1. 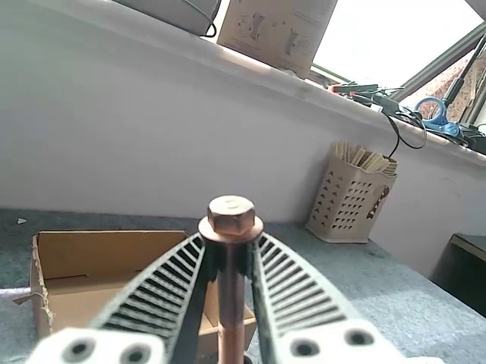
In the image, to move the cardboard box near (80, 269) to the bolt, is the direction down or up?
up
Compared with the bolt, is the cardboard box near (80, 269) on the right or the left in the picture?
left
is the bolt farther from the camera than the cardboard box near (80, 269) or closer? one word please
closer
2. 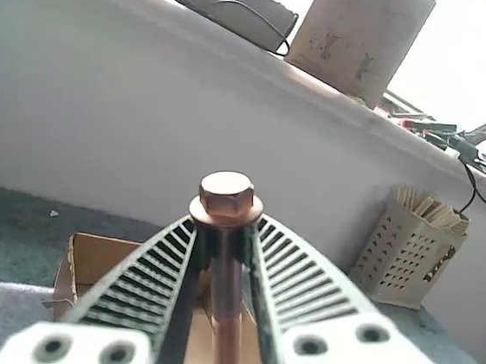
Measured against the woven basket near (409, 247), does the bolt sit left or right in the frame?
left
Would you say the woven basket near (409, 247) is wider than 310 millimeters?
Nope
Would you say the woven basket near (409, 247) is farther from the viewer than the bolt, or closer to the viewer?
farther
